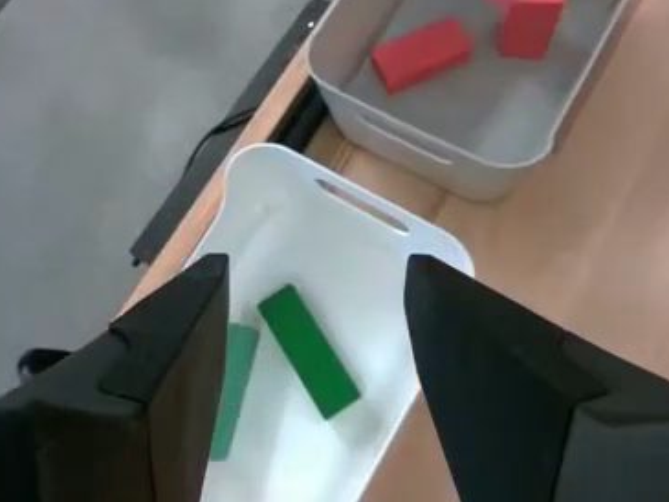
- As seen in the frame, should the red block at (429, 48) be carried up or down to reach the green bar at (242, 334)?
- Down.
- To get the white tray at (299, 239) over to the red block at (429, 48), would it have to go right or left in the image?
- Right.
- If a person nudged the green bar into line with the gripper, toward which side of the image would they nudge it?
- Right.
